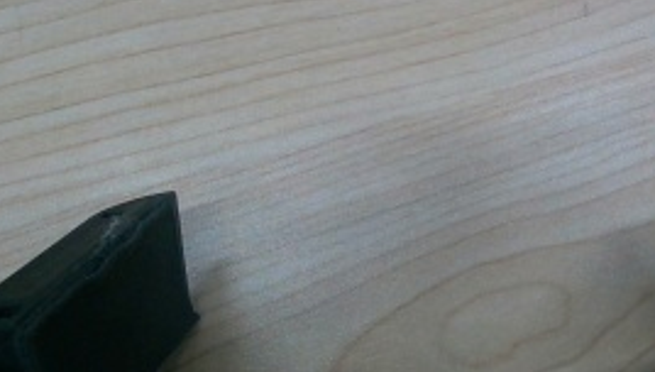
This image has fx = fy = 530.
Guess how far the surface at (223, 30) is from the lens. Use cm. No need to be exact. Return JSON.

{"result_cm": 13}

What distance separates the surface at (18, 116) from the camera, in cm? No need to be exact. Return JSON.

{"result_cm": 12}

What's the range from the camera to the surface at (365, 309), in cm? No need to be exact. Return JSON.

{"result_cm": 10}

